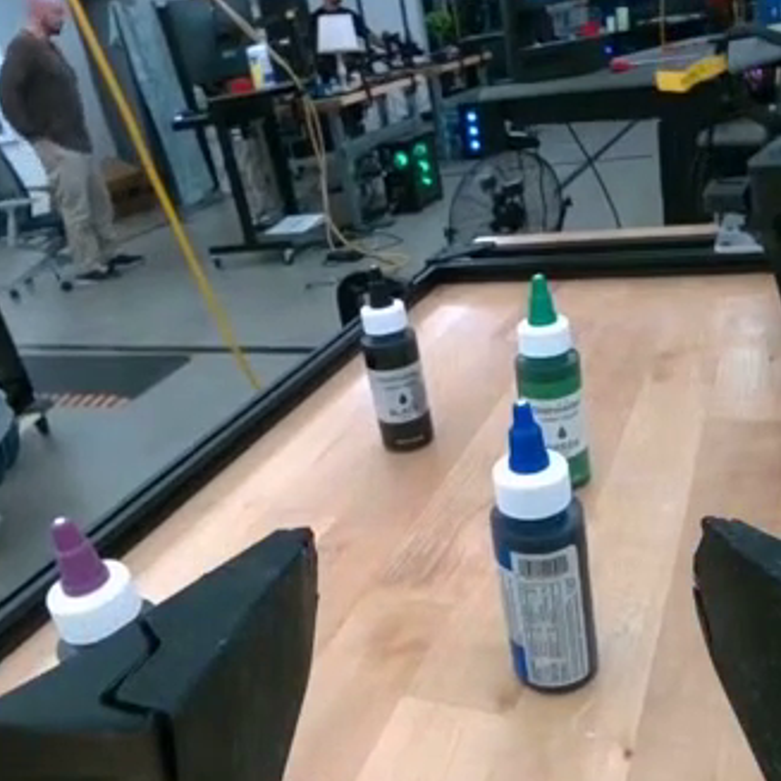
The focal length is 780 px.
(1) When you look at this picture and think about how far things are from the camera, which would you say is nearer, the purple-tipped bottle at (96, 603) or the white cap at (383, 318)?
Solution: The nearer one is the purple-tipped bottle.
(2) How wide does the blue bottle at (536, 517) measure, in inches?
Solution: I'd say 1.3 inches.
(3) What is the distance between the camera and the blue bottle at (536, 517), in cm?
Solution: Estimated at 27.3 centimetres.
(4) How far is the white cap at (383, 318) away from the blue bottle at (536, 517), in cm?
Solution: The distance is about 22.7 centimetres.
